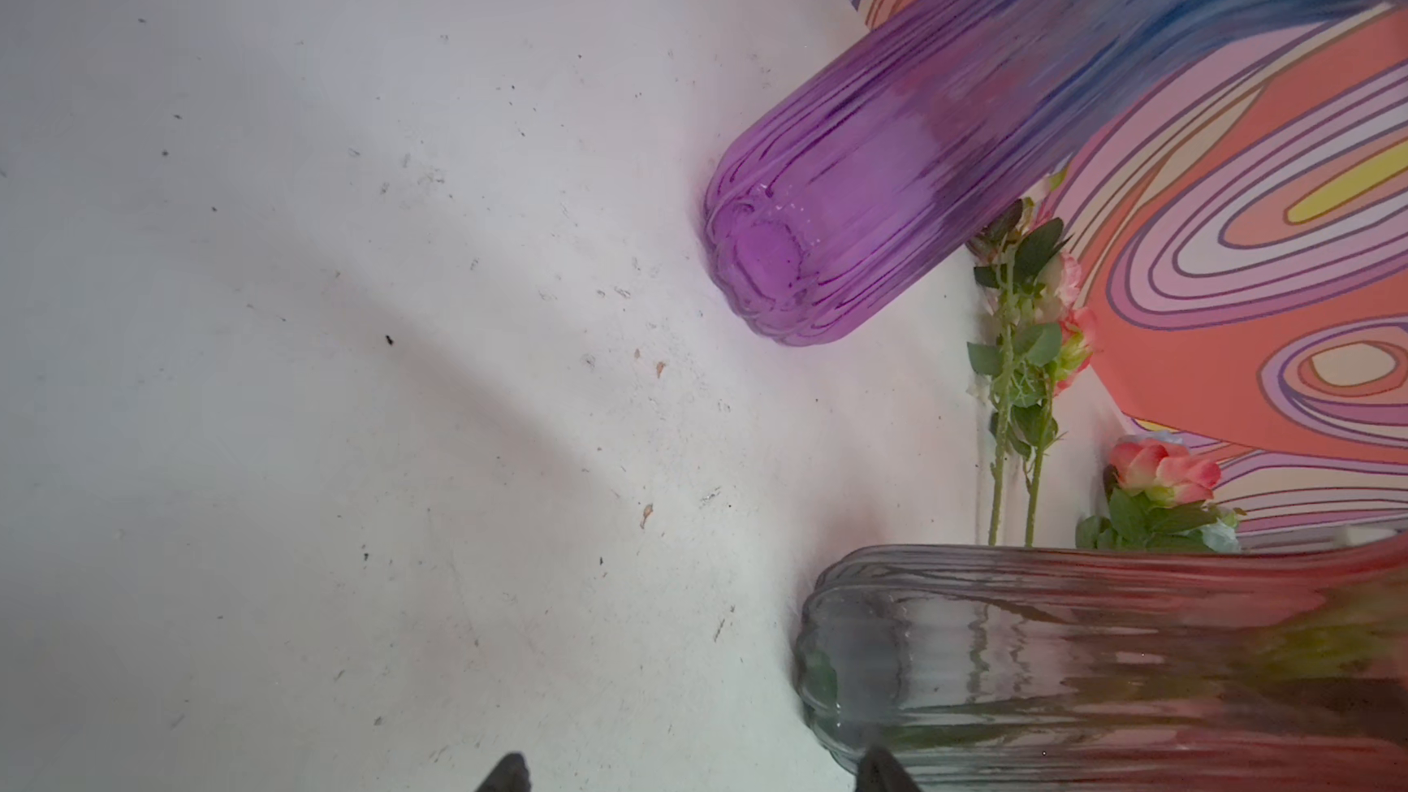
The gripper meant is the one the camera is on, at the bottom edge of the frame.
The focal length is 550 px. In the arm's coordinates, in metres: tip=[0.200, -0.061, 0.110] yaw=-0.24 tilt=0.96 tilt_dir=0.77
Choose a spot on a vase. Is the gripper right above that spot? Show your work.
Vase: pixel (1043, 674)
Going straight down, the gripper lands at: (487, 729)
Error right in the picture ≈ 0.145 m
Error up in the picture ≈ 0.014 m
Picture right, in the arm's axes = (cos(yaw), sin(yaw)) = (cos(-0.24), sin(-0.24)) = (0.971, -0.238)
Picture up, in the arm's axes = (-sin(yaw), cos(yaw)) = (0.238, 0.971)
Move = error right * picture right + error up * picture up = 0.145 * (0.971, -0.238) + 0.014 * (0.238, 0.971) = (0.144, -0.021) m
New position = tip + move = (0.200, -0.061) + (0.144, -0.021) = (0.344, -0.082) m
Length of the move = sqrt(0.144^2 + (-0.021)^2) = 0.146 m
Lined up (within 0.02 m)? 0.146 >= 0.02, so no
